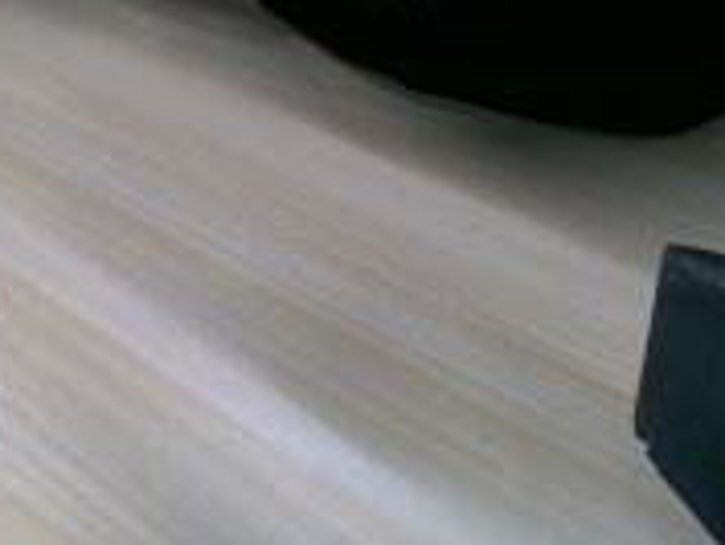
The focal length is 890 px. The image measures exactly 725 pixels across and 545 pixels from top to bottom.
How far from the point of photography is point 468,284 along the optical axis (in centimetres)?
18.0

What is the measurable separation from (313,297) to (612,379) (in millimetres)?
56

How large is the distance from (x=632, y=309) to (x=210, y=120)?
10.6cm

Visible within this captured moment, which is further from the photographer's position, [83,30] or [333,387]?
[83,30]

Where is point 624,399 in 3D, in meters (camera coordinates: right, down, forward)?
(0.044, 0.021, 0.162)

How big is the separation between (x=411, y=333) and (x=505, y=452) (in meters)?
0.03

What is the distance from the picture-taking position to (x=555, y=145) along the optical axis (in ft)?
0.68

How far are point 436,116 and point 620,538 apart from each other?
0.11 meters

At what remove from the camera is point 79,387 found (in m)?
0.17

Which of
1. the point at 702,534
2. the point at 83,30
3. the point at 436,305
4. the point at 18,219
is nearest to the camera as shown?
the point at 702,534

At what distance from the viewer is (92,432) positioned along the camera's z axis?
0.523 ft

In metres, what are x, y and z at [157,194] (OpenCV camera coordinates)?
(-0.047, -0.018, 0.201)

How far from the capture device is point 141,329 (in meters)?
0.17

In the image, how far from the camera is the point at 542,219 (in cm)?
19.1

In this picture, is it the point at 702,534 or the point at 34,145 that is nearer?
the point at 702,534

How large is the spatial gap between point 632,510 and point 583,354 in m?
0.03

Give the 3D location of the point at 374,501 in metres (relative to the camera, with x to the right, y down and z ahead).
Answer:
(0.001, 0.037, 0.150)

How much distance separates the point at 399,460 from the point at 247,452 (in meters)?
0.03

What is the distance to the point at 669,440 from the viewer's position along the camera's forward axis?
3.94 inches

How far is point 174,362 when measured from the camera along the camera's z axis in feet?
0.56

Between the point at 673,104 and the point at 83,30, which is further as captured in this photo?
the point at 83,30

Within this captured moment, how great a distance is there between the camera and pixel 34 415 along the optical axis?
0.16 meters

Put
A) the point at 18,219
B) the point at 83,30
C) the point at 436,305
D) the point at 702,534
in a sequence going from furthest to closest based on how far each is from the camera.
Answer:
the point at 83,30
the point at 18,219
the point at 436,305
the point at 702,534
